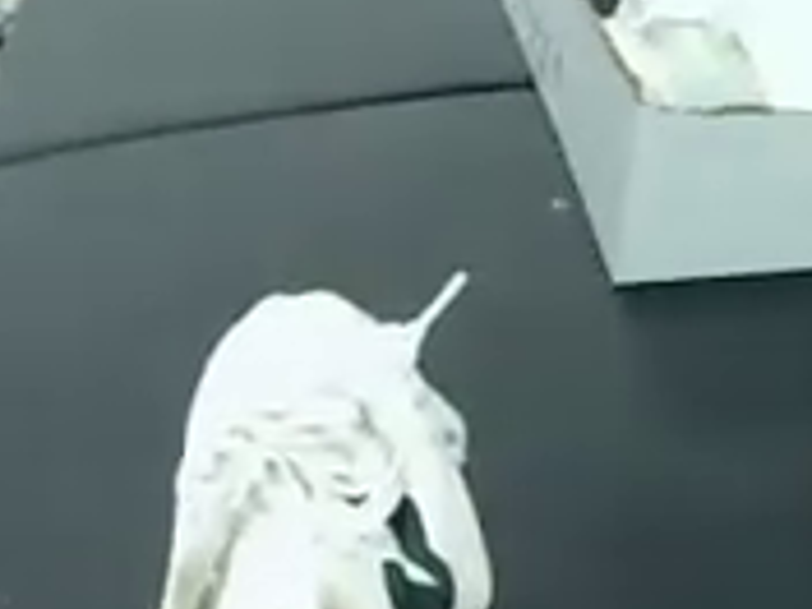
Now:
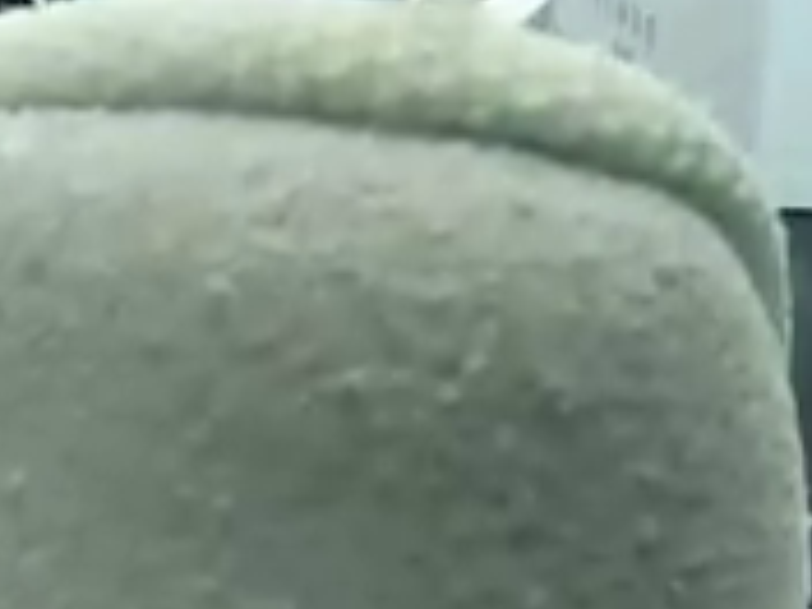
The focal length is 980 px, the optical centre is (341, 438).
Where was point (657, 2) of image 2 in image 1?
[560, 43]
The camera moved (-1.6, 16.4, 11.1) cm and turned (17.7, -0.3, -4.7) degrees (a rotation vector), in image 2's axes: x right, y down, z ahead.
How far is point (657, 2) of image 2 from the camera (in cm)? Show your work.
Same point in image 1: (560, 43)
Lens distortion: too large to triangulate
Depth by eye ≈ 41.3 cm
